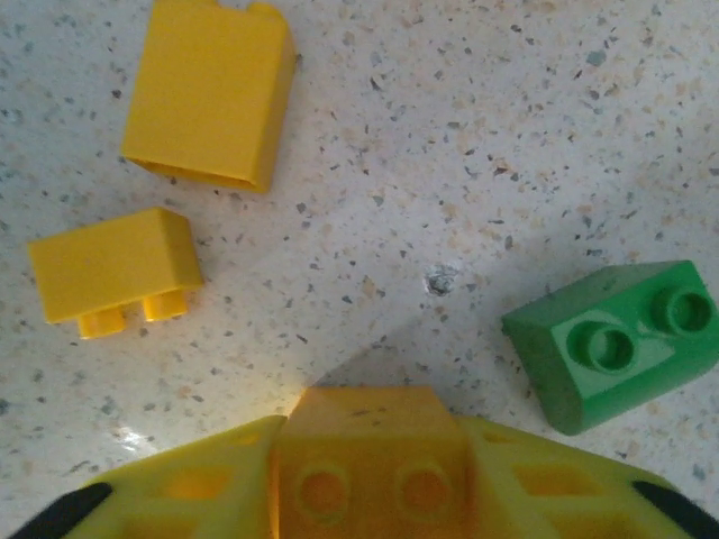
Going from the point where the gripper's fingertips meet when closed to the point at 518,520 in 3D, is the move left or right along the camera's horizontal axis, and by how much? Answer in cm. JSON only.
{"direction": "right", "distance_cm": 1.8}

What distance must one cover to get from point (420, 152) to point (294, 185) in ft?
0.110

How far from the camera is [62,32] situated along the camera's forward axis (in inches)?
4.52

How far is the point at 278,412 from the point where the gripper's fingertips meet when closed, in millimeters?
29

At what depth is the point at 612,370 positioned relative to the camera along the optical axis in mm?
82

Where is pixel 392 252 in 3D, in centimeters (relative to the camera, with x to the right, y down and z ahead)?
(0.8, -0.6, 11.3)

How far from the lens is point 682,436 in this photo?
111 millimetres

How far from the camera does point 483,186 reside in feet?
0.371

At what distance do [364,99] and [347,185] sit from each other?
23 millimetres

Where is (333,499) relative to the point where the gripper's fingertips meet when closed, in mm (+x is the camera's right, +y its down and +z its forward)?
(-6, 4, -18)

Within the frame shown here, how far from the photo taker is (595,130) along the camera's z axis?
0.373ft

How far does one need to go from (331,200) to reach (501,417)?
70 mm

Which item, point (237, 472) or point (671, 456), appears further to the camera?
point (671, 456)

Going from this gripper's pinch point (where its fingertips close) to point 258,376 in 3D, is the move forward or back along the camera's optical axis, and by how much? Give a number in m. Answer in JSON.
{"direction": "forward", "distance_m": 0.018}

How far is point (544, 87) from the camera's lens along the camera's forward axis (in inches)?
4.49

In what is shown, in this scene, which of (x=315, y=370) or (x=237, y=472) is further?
(x=315, y=370)

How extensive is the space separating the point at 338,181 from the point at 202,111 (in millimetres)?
36

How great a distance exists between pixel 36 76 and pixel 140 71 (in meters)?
0.039

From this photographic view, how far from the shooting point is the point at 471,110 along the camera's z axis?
4.49 inches

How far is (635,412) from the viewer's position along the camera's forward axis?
11.1cm

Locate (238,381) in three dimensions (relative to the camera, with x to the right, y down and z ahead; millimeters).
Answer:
(-31, 27, 111)

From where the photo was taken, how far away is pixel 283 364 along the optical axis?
0.366 feet

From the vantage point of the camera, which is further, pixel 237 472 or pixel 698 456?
pixel 698 456

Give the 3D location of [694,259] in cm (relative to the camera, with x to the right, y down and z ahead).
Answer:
(8.6, -0.4, 11.2)

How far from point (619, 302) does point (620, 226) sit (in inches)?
1.45
